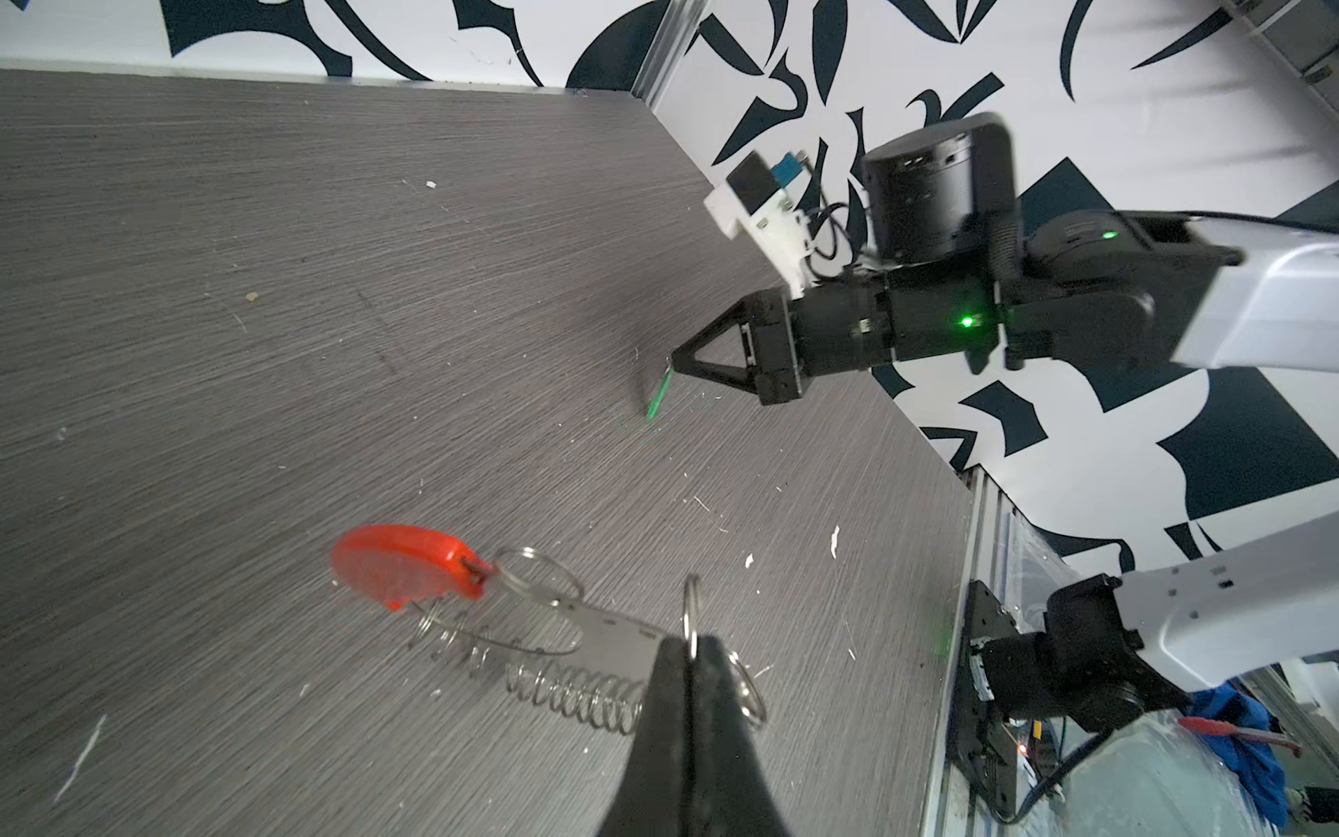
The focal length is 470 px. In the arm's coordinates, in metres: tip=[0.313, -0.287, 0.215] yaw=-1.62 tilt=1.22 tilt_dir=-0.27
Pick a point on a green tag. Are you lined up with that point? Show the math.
Green tag: at (658, 397)
Going straight down, the gripper lands at: (471, 754)
Error right in the image ≈ 0.089 m
Error up in the image ≈ 0.244 m
Image right, in the arm's axes = (cos(yaw), sin(yaw)) = (cos(-1.62), sin(-1.62)) = (-0.049, -0.999)
Image up, in the arm's axes = (-sin(yaw), cos(yaw)) = (0.999, -0.049)
Move = error right × image right + error up × image up = 0.089 × (-0.049, -0.999) + 0.244 × (0.999, -0.049) = (0.239, -0.101) m
Goal = tip + move = (0.313, -0.287) + (0.239, -0.101) = (0.552, -0.388) m
Distance to move = √(0.239² + (-0.101)²) = 0.259 m
Lined up (within 0.02 m)? 0.259 ≥ 0.02, so no
